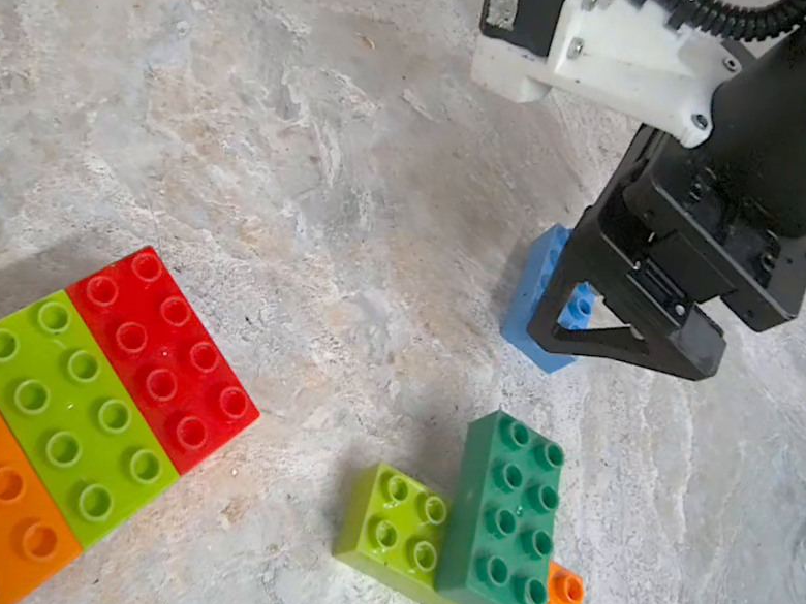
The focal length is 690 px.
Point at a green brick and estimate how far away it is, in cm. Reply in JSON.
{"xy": [72, 414], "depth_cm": 19.2}
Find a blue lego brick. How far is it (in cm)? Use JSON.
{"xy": [527, 294], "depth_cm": 32.3}
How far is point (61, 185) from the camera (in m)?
0.260
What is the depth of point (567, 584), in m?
0.259
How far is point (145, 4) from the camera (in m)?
0.313
